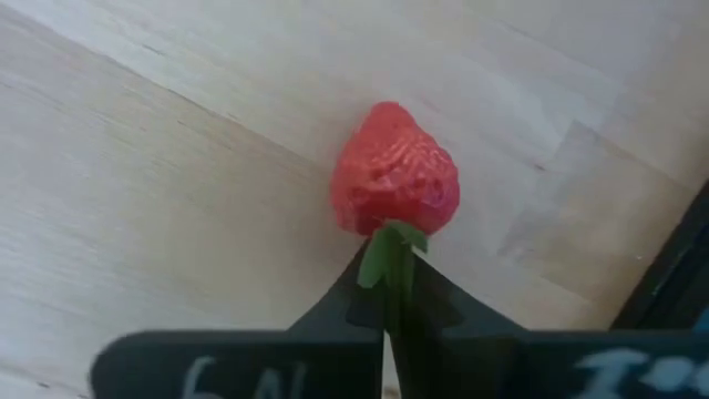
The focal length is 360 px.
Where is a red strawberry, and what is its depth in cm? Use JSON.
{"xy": [394, 176], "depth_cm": 8.4}
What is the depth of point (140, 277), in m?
0.098
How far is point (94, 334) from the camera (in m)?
0.100
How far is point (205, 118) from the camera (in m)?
0.092
